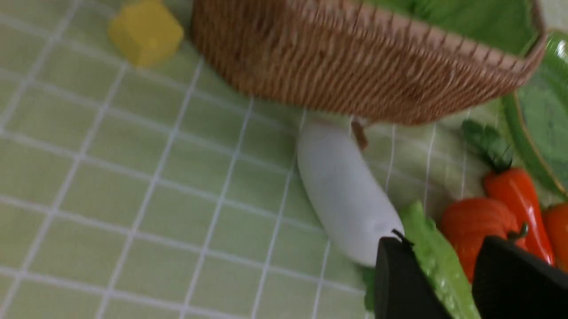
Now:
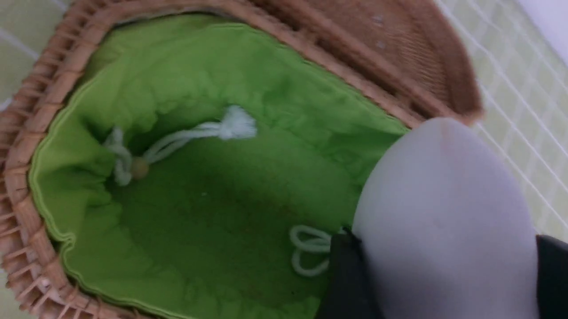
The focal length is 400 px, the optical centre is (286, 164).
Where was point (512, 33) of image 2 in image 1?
out of view
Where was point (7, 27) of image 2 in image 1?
out of view
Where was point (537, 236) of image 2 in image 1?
on the gripper
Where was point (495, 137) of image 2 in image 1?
out of view
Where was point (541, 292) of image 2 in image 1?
on the gripper
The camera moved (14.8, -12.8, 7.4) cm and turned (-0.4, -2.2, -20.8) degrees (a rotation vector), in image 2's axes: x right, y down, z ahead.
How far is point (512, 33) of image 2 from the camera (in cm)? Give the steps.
In image 1: out of view, so can't triangulate
Depth by eye ≈ 49.0 cm
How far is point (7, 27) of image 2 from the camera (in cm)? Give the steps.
In image 1: out of view, so can't triangulate
Depth by eye ≈ 24.5 cm
